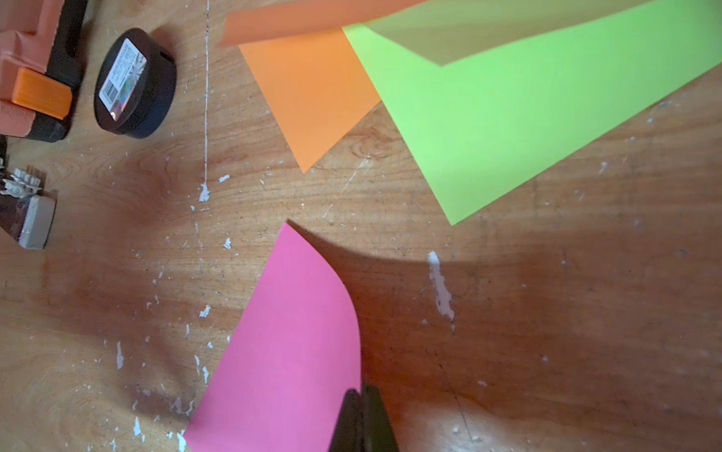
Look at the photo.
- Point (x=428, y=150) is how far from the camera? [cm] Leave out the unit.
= 15
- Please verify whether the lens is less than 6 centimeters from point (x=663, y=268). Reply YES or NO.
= NO.
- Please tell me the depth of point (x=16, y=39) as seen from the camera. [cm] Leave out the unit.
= 29
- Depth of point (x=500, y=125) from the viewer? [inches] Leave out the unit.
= 5
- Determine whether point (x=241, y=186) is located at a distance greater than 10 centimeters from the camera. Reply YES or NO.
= YES.
